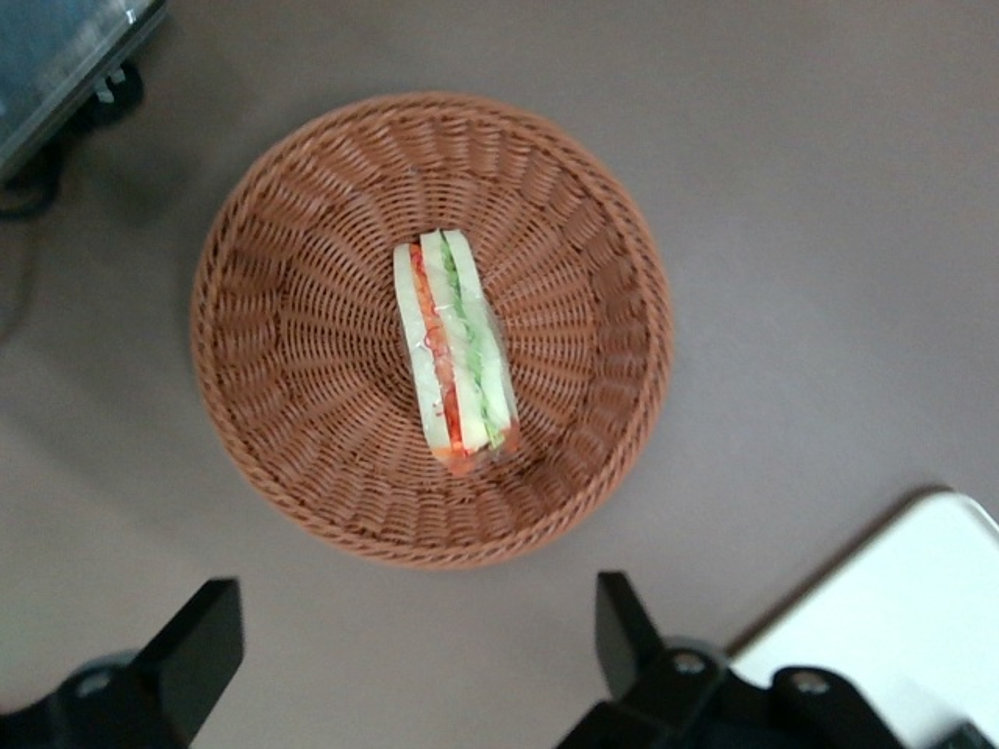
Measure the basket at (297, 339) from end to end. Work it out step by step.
Physical size ≈ 29.6 cm
Opposite edges: (192, 330), (670, 330)
Size in pixels = 670 − 192 = 478 px
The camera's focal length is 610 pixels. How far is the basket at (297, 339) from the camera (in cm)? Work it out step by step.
Depth = focal length × physical size ÷ size in pixels = 610 × 29.6 ÷ 478 = 37.8 cm
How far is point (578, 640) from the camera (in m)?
0.472
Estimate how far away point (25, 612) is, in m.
0.458
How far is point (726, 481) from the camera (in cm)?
45.1
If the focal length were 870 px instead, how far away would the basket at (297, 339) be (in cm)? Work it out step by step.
Depth = focal length × physical size ÷ size in pixels = 870 × 29.6 ÷ 478 = 53.9 cm
